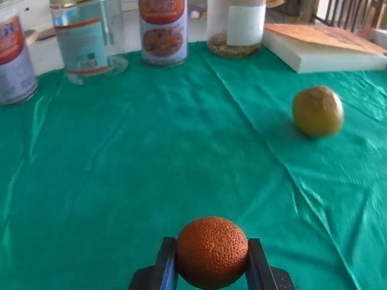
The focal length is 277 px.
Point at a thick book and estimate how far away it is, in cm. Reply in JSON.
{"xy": [324, 49], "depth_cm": 35.1}
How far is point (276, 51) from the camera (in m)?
0.374
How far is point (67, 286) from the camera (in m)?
0.153
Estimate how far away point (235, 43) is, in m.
0.350
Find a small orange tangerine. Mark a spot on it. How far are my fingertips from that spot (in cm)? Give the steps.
Where the fingertips would meet: at (209, 247), depth ≈ 13.1 cm
Small orange tangerine: at (211, 251), depth ≈ 10.0 cm
Ahead = object depth - fingertip depth = 10.0 - 13.1 = -3.1 cm
Right of the fingertips ≈ 0.1 cm
Down from the fingertips ≈ -0.7 cm
Straight-line distance = √(ahead² + right² + down²) = √((-3.1)² + 0.1² + (-0.7)²) = 3.2 cm
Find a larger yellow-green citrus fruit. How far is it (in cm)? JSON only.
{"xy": [316, 112], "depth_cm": 23.2}
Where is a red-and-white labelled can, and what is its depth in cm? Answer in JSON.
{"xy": [5, 59], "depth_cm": 24.1}
